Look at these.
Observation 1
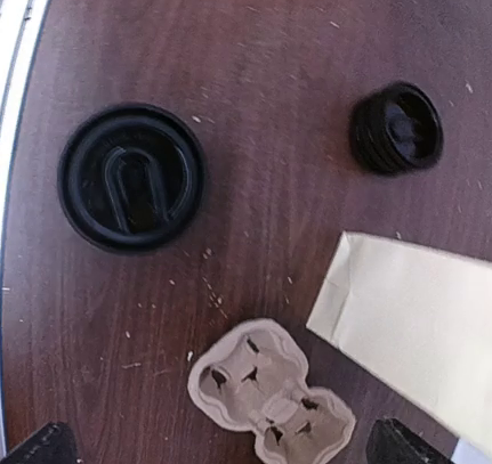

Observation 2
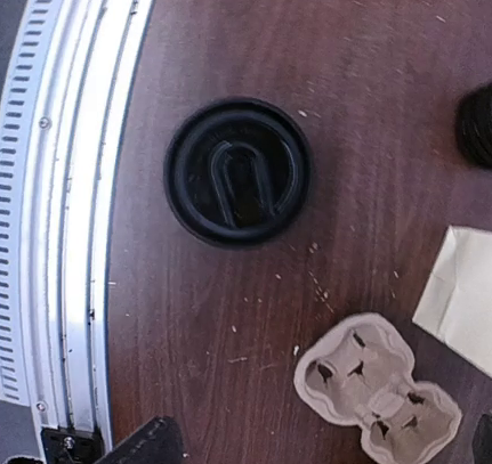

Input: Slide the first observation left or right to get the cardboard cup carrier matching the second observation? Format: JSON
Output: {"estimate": "right"}
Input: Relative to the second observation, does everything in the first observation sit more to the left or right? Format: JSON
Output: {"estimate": "left"}
